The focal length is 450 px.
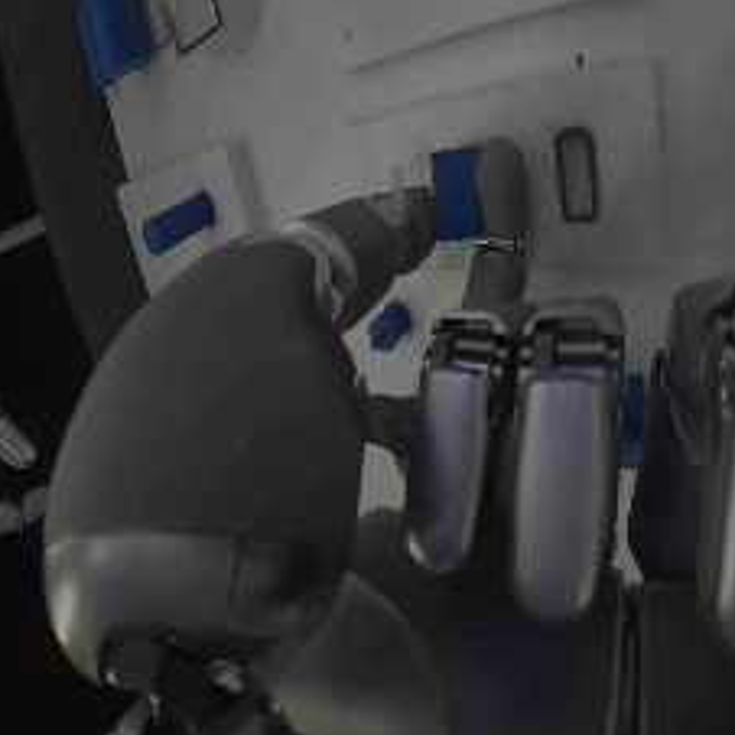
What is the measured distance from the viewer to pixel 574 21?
10.2cm

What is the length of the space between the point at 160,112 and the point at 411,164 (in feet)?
0.57

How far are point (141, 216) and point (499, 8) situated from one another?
250 mm

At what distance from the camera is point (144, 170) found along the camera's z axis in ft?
0.86

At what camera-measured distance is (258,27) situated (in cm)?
16.4

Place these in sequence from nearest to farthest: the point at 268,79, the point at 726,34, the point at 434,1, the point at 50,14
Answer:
the point at 726,34 → the point at 434,1 → the point at 268,79 → the point at 50,14

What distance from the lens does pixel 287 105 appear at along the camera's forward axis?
17.5 cm

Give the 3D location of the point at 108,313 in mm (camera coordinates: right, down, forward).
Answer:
(-287, -38, 441)

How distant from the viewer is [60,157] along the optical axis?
0.38 meters

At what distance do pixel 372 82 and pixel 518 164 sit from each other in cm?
6.4

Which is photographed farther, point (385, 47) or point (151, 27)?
point (151, 27)

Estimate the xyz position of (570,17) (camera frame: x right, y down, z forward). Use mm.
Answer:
(60, -80, 102)

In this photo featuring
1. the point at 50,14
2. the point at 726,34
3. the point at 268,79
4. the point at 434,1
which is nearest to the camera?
the point at 726,34

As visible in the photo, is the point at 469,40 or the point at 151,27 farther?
the point at 151,27

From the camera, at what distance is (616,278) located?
130mm

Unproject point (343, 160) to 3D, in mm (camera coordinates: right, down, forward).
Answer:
(-10, -64, 163)

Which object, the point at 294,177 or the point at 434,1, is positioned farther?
the point at 294,177

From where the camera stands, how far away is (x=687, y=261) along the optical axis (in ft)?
0.38

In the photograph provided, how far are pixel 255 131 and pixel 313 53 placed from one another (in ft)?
0.16

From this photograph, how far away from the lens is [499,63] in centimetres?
12.1

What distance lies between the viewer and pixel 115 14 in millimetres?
184

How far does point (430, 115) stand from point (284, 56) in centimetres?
7.5

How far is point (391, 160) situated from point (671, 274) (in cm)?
10.3
